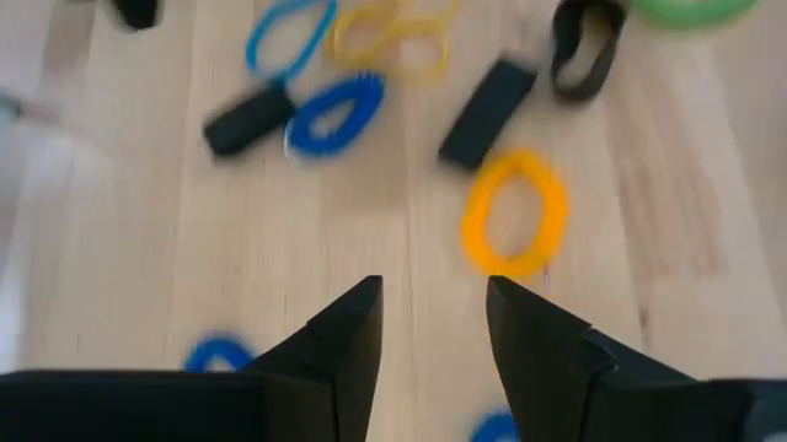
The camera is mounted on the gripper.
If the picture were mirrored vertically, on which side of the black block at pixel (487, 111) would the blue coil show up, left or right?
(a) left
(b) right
a

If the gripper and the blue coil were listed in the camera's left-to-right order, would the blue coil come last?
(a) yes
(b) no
b

